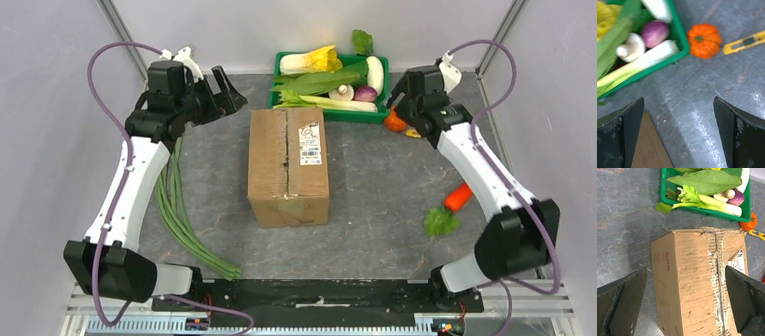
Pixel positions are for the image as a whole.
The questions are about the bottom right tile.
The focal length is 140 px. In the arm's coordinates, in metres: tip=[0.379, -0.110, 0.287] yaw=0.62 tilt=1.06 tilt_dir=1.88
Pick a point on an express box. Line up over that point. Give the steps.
Express box: at (696, 283)
Going straight down, the gripper lands at: (640, 269)
Gap right in the image ≈ 0.068 m
Gap up in the image ≈ -0.027 m
Image right, in the arm's axes = (cos(yaw), sin(yaw)) = (cos(0.62), sin(0.62)) = (0.814, 0.581)
Image up, in the arm's axes = (-sin(yaw), cos(yaw)) = (-0.581, 0.814)
Move = gap right × image right + gap up × image up = 0.068 × (0.814, 0.581) + (-0.027) × (-0.581, 0.814) = (0.071, 0.018) m
New position = tip + move = (0.379, -0.110) + (0.071, 0.018) = (0.450, -0.092) m
Distance to move = √(0.071² + 0.018²) = 0.073 m
Lined up before the move (within 0.02 m)? 0.073 ≥ 0.02, so no
